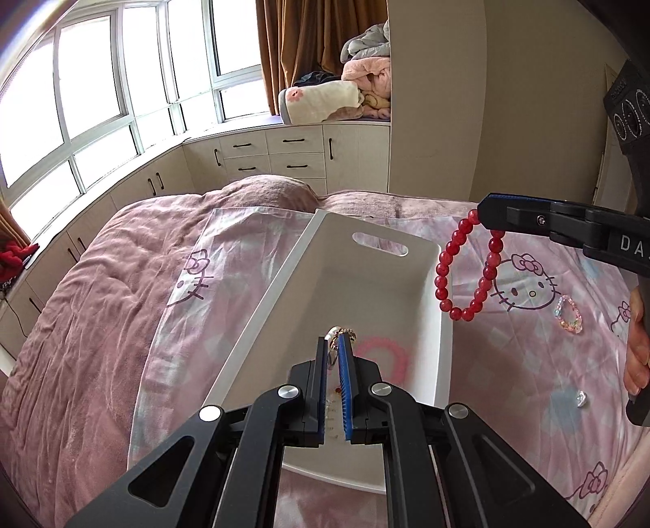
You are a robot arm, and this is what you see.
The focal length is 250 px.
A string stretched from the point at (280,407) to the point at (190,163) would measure 1.980 m.
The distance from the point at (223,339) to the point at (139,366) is 0.127 m.
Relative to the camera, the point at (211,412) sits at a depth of 0.065 m.
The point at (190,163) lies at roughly 1.513 m from the camera.
